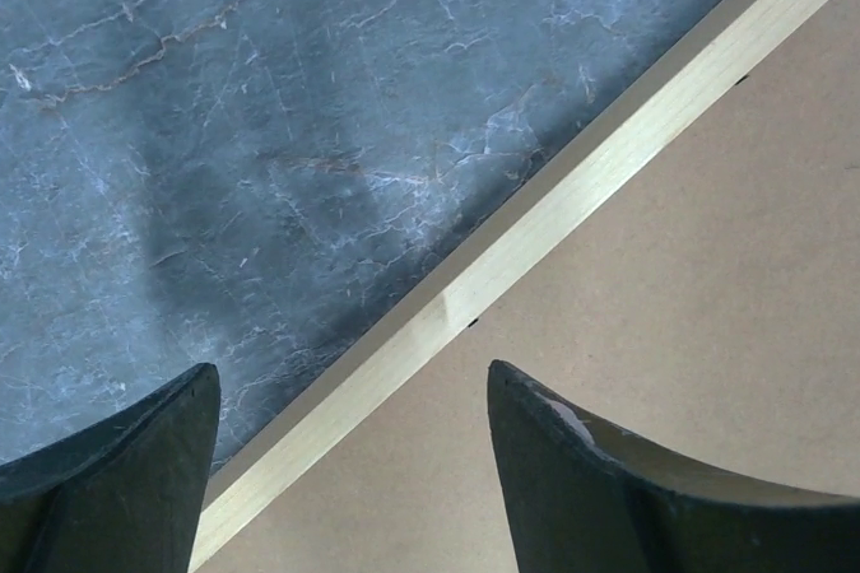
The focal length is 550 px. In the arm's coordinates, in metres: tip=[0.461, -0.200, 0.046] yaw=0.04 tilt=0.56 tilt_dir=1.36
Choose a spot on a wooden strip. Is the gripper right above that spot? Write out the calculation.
Wooden strip: pixel (749, 24)
Spot straight below the gripper: (337, 329)
Gap right in the picture ≈ 0.119 m
Gap up in the picture ≈ 0.089 m
Picture right, in the arm's axes = (cos(yaw), sin(yaw)) = (cos(0.04), sin(0.04)) = (0.999, 0.040)
Picture up, in the arm's axes = (-sin(yaw), cos(yaw)) = (-0.040, 0.999)
Move = gap right · picture right + gap up · picture up = 0.119 · (0.999, 0.040) + 0.089 · (-0.040, 0.999) = (0.115, 0.094) m
Goal = tip + move = (0.461, -0.200) + (0.115, 0.094) = (0.576, -0.106) m
Length of the move = √(0.115² + 0.094²) = 0.149 m
Lined up (within 0.02 m)? 0.149 ≥ 0.02, so no
